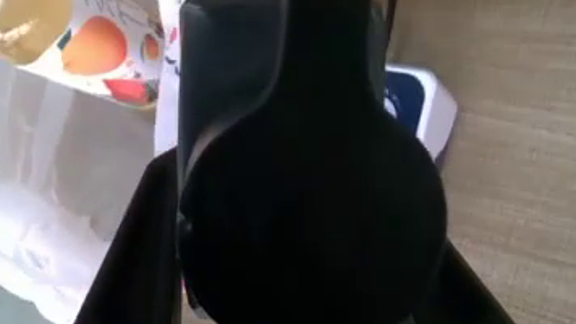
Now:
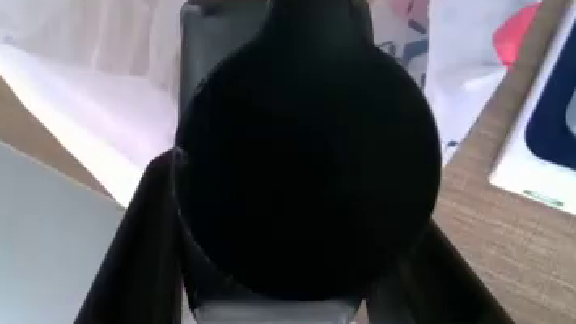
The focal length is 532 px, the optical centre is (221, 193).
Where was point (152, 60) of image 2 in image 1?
[34, 171]
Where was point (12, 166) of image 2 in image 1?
hidden
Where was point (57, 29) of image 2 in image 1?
out of view
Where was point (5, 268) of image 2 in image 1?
out of view
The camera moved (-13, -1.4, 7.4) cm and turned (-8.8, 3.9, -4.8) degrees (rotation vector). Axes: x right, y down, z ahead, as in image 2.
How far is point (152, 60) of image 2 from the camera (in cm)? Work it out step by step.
Same point in image 1: (34, 171)
Lens distortion: small
Corrected for the turn = (34, 171) rotated by (8.8, -3.9, 4.8) degrees = (-6, 68)
Shift in x = -6 - 152 = -158 px
Pixels from centre = -6 - 221 = -227 px
Depth = (focal length · move right - pixels from centre · move ahead) / shift = (532 · (-13) - (-227) · 7.4) / (-158) = (-6916 - (-1679.8)) / (-158) = -5236.2 / (-158) = 33.1 cm
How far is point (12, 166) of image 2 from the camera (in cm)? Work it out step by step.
Same point in image 1: hidden, so can't triangulate
Estimated depth ≈ 143.4 cm
